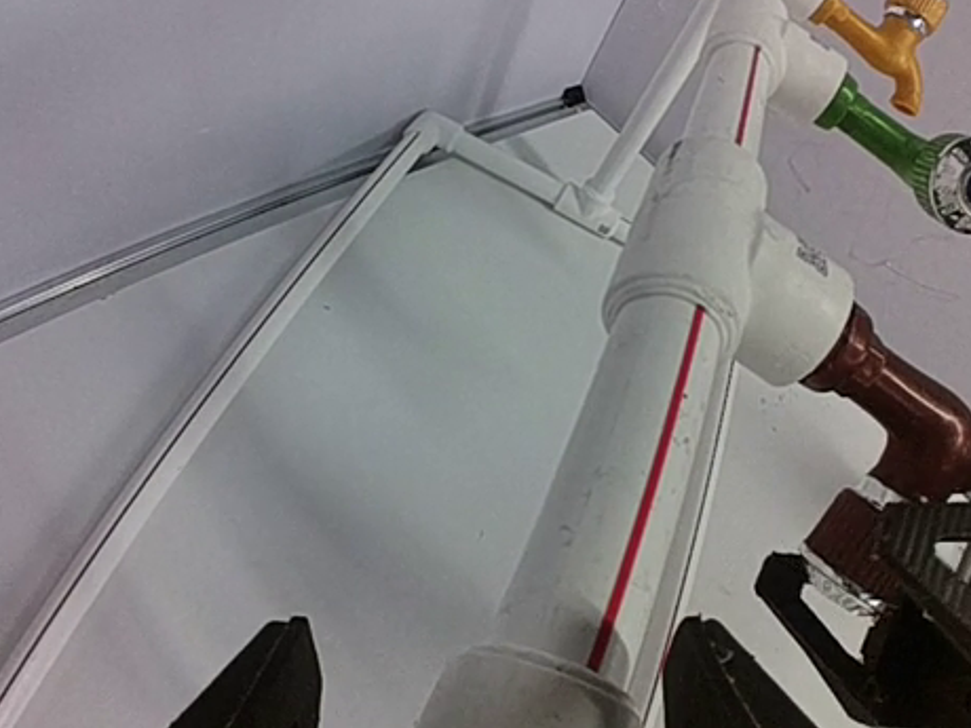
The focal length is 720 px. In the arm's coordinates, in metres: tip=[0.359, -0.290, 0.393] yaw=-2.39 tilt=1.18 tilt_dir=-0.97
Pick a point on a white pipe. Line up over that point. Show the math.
White pipe: at (127, 518)
Going straight down, the gripper lands at: (485, 661)
Gap right in the picture ≈ -0.130 m
Gap up in the picture ≈ 0.134 m
Picture right, in the arm's axes = (cos(yaw), sin(yaw)) = (cos(-2.39), sin(-2.39)) = (-0.731, -0.683)
Picture up, in the arm's axes = (-sin(yaw), cos(yaw)) = (0.683, -0.731)
Move = gap right × picture right + gap up × picture up = -0.130 × (-0.731, -0.683) + 0.134 × (0.683, -0.731) = (0.187, -0.009) m
Goal = tip + move = (0.359, -0.290) + (0.187, -0.009) = (0.546, -0.299) m
Length of the move = √(0.187² + (-0.009)²) = 0.187 m
Lined up already (within 0.02 m)? 0.187 ≥ 0.02, so no
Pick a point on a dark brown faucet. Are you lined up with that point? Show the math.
Dark brown faucet: at (938, 454)
Going straight down, the gripper lands at: (485, 661)
Gap right in the picture ≈ 0.155 m
Gap up in the picture ≈ 0.066 m
Picture right, in the arm's axes = (cos(yaw), sin(yaw)) = (cos(-2.39), sin(-2.39)) = (-0.731, -0.683)
Picture up, in the arm's axes = (-sin(yaw), cos(yaw)) = (0.683, -0.731)
Move = gap right × picture right + gap up × picture up = 0.155 × (-0.731, -0.683) + 0.066 × (0.683, -0.731) = (-0.068, -0.154) m
Goal = tip + move = (0.359, -0.290) + (-0.068, -0.154) = (0.291, -0.444) m
Length of the move = √((-0.068)² + (-0.154)²) = 0.168 m
Lined up (within 0.02 m)? 0.168 ≥ 0.02, so no
